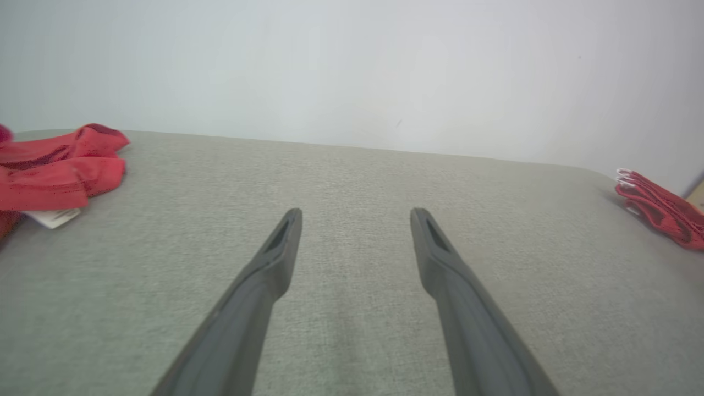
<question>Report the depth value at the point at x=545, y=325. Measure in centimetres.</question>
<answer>The distance from the camera to the point at x=545, y=325 is 18.8 centimetres.</answer>
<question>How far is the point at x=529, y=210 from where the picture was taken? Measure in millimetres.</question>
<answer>The camera sees the point at x=529, y=210 at a depth of 309 millimetres.</answer>
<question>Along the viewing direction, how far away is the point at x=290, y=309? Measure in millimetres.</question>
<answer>Along the camera's viewing axis, the point at x=290, y=309 is 164 millimetres out.</answer>
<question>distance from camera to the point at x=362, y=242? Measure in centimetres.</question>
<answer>In camera coordinates, the point at x=362, y=242 has a depth of 21.8 centimetres.</answer>
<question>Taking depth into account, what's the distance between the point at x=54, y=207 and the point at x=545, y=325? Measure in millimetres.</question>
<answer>From the point at x=54, y=207 to the point at x=545, y=325 it is 356 millimetres.</answer>
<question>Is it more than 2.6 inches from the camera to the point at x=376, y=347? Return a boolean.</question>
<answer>True</answer>
